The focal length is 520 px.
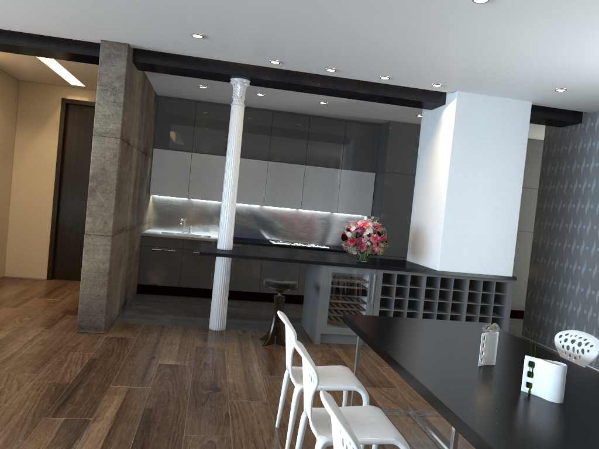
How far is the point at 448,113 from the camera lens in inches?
238

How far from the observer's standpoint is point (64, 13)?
4.53 m

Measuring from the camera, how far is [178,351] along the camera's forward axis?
5.05 meters

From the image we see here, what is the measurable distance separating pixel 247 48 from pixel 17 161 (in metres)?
4.79

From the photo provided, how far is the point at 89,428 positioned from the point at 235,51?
363 cm

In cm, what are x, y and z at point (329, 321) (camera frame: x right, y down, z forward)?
(33, 110, 583)

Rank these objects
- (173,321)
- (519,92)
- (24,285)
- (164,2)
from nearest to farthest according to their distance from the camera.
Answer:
(164,2), (519,92), (173,321), (24,285)

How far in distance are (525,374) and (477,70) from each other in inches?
134

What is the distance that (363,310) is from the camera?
5.89 m

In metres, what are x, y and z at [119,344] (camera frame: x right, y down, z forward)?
(-1.77, 1.17, 5.09)

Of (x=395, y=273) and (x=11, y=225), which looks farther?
(x=11, y=225)

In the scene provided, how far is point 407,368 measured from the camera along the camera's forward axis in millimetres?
2719

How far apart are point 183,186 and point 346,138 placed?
2725 mm

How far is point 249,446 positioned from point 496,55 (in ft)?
12.3

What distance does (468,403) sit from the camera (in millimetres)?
2279

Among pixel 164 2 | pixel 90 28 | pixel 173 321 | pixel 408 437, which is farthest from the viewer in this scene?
pixel 173 321

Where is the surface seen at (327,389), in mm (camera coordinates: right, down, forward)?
(173, 1002, 3156)

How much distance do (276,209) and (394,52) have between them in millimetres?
4354

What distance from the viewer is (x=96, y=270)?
534cm

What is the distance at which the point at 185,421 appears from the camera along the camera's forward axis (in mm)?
3504

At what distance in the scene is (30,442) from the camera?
119 inches

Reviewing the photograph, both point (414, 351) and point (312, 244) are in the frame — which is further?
point (312, 244)

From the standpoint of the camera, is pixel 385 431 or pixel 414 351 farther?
pixel 414 351
